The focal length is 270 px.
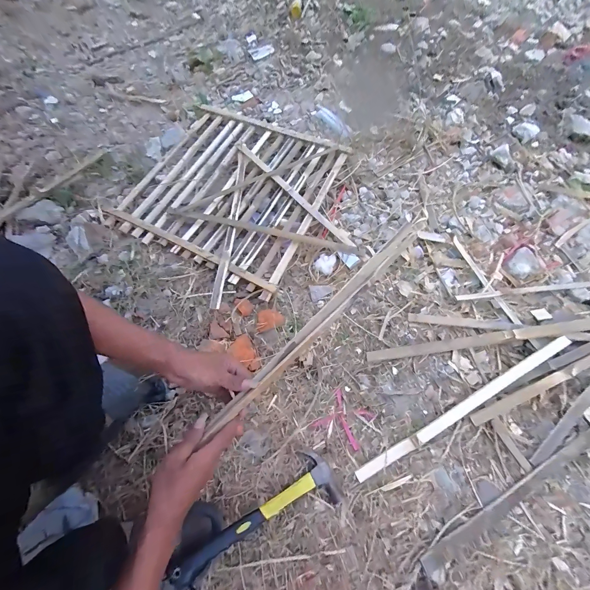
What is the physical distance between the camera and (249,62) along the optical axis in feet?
3.14

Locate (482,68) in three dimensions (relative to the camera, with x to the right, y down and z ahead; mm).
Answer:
(624, -753, 908)

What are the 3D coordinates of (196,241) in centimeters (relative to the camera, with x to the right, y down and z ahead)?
(-24.4, -13.3, 67.8)

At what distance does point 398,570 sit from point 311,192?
0.78m

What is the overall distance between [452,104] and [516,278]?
23.88 inches

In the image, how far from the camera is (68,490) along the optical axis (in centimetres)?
46.6

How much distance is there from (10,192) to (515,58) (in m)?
1.59

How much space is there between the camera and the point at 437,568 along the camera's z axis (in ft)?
1.34

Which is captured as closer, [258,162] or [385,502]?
[385,502]

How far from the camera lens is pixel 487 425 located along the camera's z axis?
1.708 feet

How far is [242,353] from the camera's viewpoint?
55.5 centimetres

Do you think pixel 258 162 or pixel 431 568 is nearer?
pixel 431 568

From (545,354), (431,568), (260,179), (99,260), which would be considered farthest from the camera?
(260,179)

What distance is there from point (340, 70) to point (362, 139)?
37.0 cm

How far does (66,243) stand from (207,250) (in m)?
0.36

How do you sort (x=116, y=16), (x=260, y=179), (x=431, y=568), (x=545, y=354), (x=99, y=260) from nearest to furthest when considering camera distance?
(x=431, y=568) → (x=545, y=354) → (x=99, y=260) → (x=260, y=179) → (x=116, y=16)

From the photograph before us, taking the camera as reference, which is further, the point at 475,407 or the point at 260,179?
the point at 260,179

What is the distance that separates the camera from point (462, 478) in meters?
0.48

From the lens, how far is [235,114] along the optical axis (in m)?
0.86

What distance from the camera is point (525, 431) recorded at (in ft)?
1.72

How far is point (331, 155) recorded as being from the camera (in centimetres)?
76.9

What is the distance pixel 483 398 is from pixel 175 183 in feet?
2.88

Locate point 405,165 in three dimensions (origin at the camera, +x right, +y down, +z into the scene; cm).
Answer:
(32.0, -37.7, 79.1)
